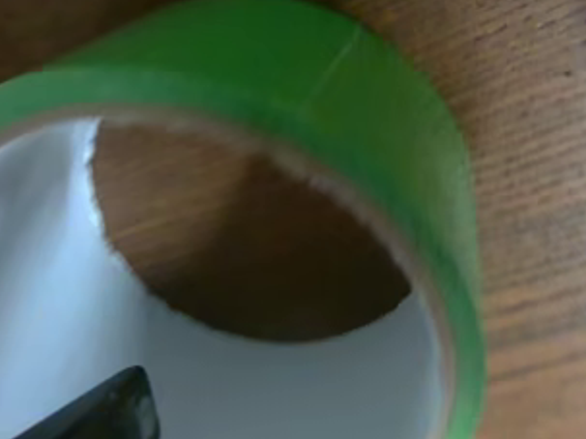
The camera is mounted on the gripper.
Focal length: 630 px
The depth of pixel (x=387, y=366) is 13.3 cm.
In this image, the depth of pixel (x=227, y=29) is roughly 9.3 cm.
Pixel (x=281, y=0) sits 11.1 cm from the camera.
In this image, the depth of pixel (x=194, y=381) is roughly 14.6 cm.
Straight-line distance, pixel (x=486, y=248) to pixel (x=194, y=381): 7.0 cm.
